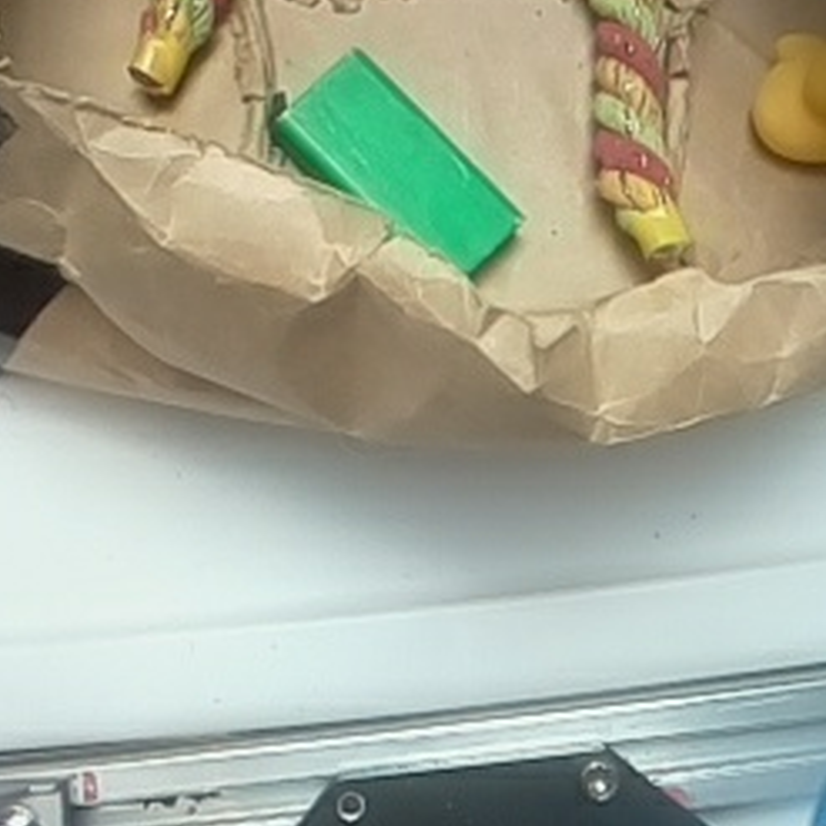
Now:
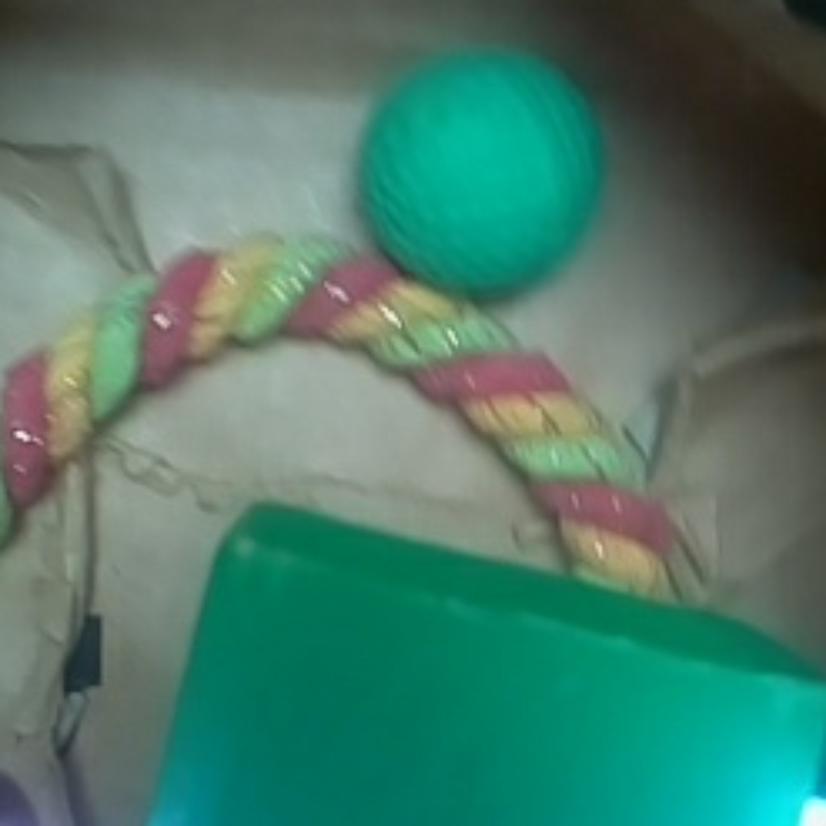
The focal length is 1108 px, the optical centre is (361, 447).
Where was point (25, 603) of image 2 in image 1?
[231, 86]
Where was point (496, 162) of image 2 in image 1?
out of view
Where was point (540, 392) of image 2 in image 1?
out of view
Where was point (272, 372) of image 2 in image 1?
out of view
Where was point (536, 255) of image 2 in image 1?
out of view
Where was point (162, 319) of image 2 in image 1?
out of view
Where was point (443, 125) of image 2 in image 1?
out of view
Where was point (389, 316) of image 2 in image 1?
out of view
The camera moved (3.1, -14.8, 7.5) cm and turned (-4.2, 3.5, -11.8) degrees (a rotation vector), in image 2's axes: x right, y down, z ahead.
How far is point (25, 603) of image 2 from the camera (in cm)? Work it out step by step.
Same point in image 1: (231, 86)
Lens distortion: small
With the camera's turn undone = (231, 86) rotated by (4.2, -3.5, 11.8) degrees = (246, -36)
Disparity in y = -36 - 603 = -639 px
Pixels from centre = -36 - 447 = -483 px
Depth = (focal length × move down - pixels from centre × move ahead) / disparity = (1108 × (-14.8) - (-483) × 7.5) / (-639) = (-16398.4 - (-3622.5)) / (-639) = -12775.9 / (-639) = 20.0 cm
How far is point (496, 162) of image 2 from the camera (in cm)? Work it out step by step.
Same point in image 1: out of view, so can't triangulate
Depth by eye ≈ 17.5 cm
